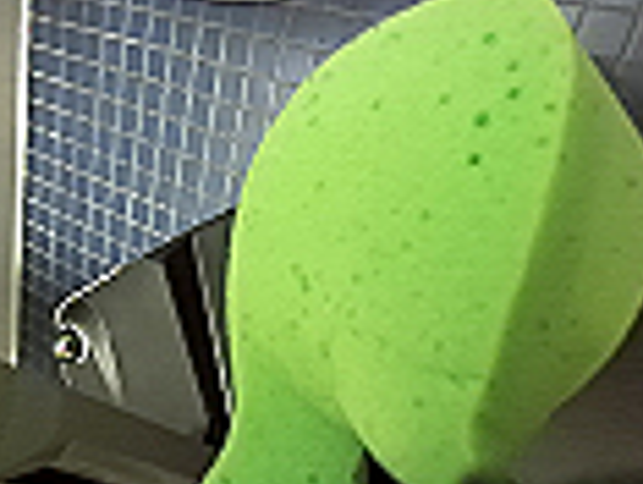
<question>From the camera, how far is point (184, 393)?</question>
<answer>about 0.505 metres</answer>
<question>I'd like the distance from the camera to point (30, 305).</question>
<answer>about 1.108 metres</answer>
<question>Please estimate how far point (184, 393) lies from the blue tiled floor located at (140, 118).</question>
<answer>about 0.534 metres</answer>
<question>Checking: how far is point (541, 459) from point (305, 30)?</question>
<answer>about 0.590 metres</answer>
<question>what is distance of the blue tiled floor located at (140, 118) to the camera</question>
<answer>about 0.844 metres</answer>
